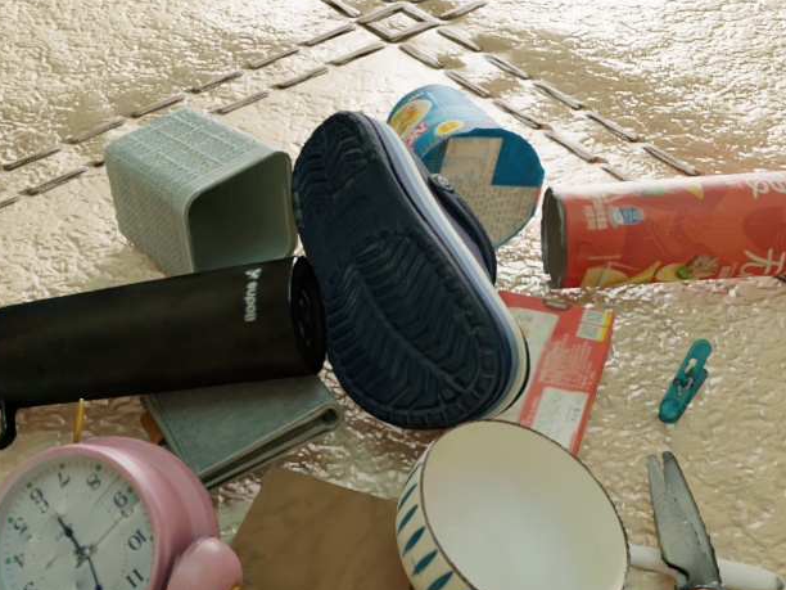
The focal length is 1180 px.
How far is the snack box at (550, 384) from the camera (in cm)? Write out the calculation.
Endpoints: (602, 310), (574, 454)
Physical size ≈ 8.8 cm
Size in pixels = √((602 - 574)² + (454 - 310)²) = 147 px
Distance from the camera = focal length × physical size / size in pixels = 1180 × 8.8 / 147 = 70.6 cm
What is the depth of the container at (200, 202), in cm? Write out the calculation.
Endpoints: (111, 191), (291, 191)
Physical size ≈ 12.6 cm
Size in pixels = 291 - 111 = 180 px
Distance from the camera = focal length × physical size / size in pixels = 1180 × 12.6 / 180 = 82.6 cm
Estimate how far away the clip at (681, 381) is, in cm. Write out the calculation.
Endpoints: (709, 341), (665, 424)
Physical size ≈ 5.6 cm
Size in pixels = √((709 - 665)² + (424 - 341)²) = 94 px
Distance from the camera = focal length × physical size / size in pixels = 1180 × 5.6 / 94 = 70.3 cm
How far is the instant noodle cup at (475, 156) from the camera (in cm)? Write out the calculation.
Endpoints: (414, 89), (528, 221)
Physical size ≈ 12.3 cm
Size in pixels = √((528 - 414)² + (221 - 89)²) = 174 px
Distance from the camera = focal length × physical size / size in pixels = 1180 × 12.3 / 174 = 83.4 cm
